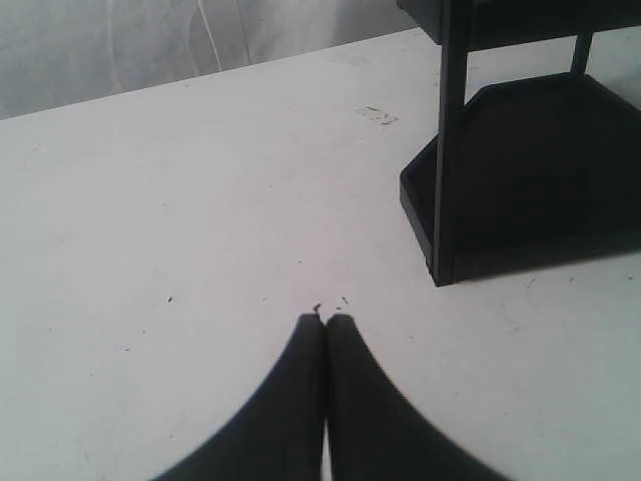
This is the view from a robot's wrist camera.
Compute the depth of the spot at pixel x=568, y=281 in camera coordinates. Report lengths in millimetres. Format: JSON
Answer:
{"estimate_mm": 345}
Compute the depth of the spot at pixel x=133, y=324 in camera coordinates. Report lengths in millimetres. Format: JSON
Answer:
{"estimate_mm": 361}
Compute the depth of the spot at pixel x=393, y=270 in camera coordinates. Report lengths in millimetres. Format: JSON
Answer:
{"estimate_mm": 375}
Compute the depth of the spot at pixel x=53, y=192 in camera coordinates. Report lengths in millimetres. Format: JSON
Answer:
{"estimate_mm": 535}
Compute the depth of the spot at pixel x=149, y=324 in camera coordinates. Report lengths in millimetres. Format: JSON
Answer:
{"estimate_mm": 359}
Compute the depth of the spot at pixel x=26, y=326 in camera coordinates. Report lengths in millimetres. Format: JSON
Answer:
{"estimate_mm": 374}
